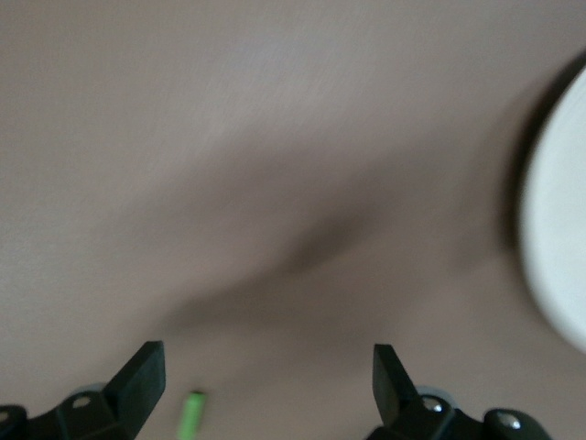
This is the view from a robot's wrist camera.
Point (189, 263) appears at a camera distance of 8.0 in.
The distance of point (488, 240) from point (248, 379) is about 6.5 in.
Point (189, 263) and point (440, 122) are 6.3 in apart.
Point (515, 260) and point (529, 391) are 3.6 in apart.
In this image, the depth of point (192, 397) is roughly 8.5 in.
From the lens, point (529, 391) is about 8.9 in away.
